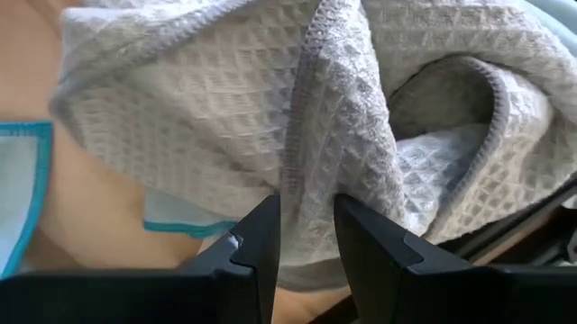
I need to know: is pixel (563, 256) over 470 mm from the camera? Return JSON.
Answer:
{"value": false}
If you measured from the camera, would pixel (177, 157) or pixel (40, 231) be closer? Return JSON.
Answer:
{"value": "pixel (177, 157)"}
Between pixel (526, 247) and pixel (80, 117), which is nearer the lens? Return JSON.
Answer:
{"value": "pixel (80, 117)"}
